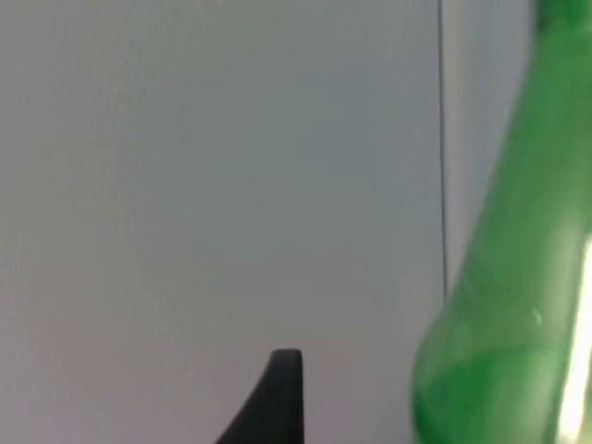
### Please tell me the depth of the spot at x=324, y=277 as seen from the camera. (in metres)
The estimated depth of the spot at x=324, y=277 from the camera is 0.261 metres.

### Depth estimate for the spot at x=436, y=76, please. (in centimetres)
Measured from the camera, the spot at x=436, y=76 is 26.2 centimetres away.

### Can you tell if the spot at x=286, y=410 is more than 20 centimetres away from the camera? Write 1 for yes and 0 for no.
0

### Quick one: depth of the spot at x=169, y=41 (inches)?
Along the camera's viewing axis, the spot at x=169, y=41 is 8.0 inches out.

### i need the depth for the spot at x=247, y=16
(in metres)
From where the picture was taken, the spot at x=247, y=16 is about 0.214 metres away.

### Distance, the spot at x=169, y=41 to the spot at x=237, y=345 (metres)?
The segment joining the spot at x=169, y=41 and the spot at x=237, y=345 has a length of 0.126 metres.

